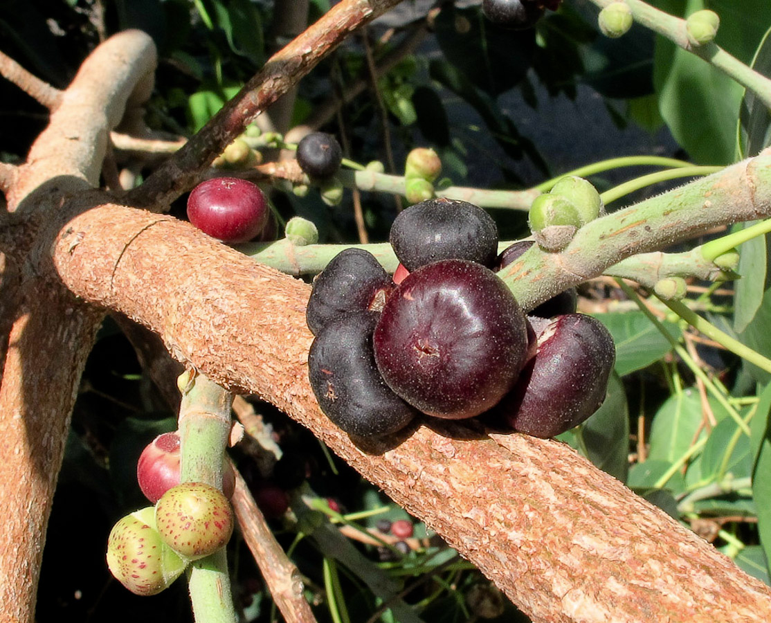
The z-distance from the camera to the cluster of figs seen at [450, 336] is 11.7 cm.
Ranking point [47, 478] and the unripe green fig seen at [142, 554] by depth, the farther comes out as point [47, 478].
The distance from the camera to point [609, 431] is 19.1 cm.
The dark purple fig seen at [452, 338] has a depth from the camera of 11.7 cm.
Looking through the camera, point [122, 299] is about 16.4 cm away.
